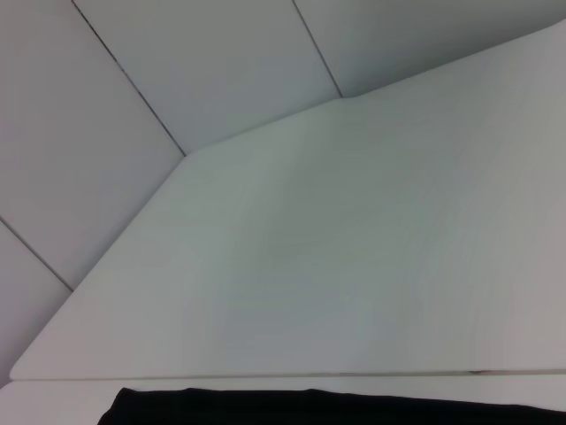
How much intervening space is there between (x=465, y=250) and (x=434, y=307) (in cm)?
7.1

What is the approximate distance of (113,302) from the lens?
0.818 m

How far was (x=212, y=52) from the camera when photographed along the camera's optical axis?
39.10 inches

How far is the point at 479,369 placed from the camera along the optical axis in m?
0.396

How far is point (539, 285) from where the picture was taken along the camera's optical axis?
42.6 centimetres

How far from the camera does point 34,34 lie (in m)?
0.944

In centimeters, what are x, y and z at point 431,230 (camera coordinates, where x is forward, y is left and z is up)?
(55.0, -14.6, -1.7)

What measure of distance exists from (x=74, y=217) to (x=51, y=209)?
1.76 inches

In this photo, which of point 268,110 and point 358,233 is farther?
point 268,110

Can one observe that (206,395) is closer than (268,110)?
Yes

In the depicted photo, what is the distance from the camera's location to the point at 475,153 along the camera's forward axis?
618 mm

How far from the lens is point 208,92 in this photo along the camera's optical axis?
1.061 meters

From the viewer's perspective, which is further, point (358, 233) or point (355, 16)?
point (355, 16)

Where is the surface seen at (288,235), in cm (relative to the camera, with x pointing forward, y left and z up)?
(69.7, 0.0, -2.8)

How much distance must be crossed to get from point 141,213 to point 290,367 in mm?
661

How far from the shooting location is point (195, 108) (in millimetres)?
1097

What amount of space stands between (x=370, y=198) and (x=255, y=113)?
18.51 inches
